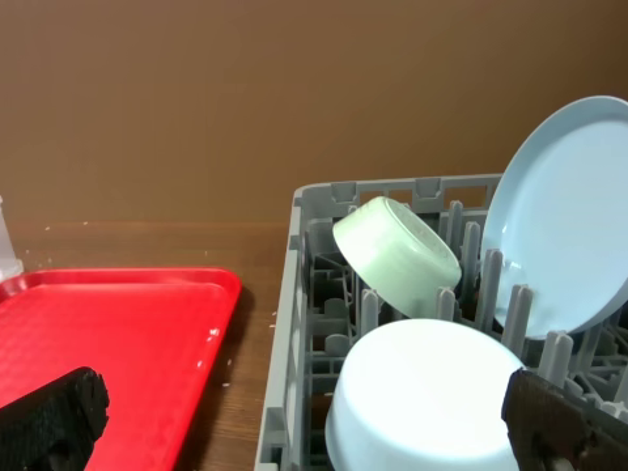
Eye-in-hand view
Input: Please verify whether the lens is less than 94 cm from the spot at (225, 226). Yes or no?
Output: Yes.
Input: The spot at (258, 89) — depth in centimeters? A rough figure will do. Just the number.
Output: 57
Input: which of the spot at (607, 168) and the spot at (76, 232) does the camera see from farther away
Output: spot at (76, 232)
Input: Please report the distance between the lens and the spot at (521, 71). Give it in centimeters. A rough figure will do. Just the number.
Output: 52
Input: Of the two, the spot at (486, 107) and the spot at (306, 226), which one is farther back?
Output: spot at (486, 107)
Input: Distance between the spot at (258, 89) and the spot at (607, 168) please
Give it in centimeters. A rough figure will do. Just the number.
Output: 41
